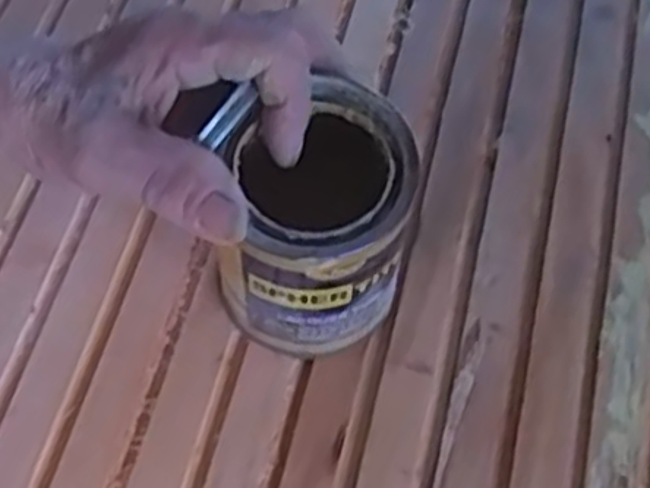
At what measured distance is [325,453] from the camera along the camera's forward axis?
0.42 metres

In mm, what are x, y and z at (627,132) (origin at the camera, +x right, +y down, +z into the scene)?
(162, -60, 502)

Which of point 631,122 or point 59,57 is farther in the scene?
point 631,122

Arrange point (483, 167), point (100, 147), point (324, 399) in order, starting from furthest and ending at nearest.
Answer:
point (483, 167) → point (324, 399) → point (100, 147)

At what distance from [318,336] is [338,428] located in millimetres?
43

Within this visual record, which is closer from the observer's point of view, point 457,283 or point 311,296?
point 311,296

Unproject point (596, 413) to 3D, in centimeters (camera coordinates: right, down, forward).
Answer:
(12.3, 7.7, 43.3)

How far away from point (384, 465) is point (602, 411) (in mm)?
105

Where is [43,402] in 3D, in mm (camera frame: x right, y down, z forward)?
(-132, 74, 437)

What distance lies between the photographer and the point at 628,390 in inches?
17.16

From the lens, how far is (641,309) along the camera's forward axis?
1.490ft

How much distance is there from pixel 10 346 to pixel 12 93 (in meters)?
0.14

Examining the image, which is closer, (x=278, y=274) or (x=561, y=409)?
(x=278, y=274)

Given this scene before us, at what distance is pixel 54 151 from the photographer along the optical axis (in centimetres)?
35.2

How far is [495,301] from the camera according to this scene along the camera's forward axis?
451 millimetres

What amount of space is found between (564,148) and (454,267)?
95 millimetres

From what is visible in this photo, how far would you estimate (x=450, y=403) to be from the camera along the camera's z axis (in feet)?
1.42

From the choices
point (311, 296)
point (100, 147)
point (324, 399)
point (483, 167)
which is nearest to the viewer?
point (100, 147)

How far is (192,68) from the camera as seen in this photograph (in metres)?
0.35

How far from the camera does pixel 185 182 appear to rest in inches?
13.62

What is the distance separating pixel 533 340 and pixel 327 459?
11.3 centimetres

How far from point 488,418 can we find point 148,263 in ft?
0.59

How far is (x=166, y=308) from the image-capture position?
0.45m
